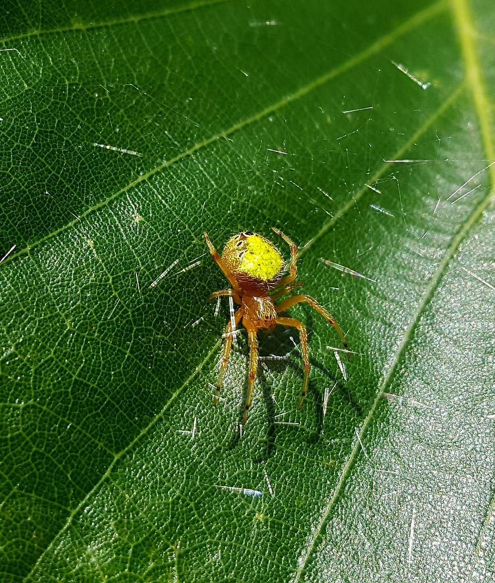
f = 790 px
How long is the spider at <259, 298> in actual size? In cm, please. -> approximately 1.3 centimetres
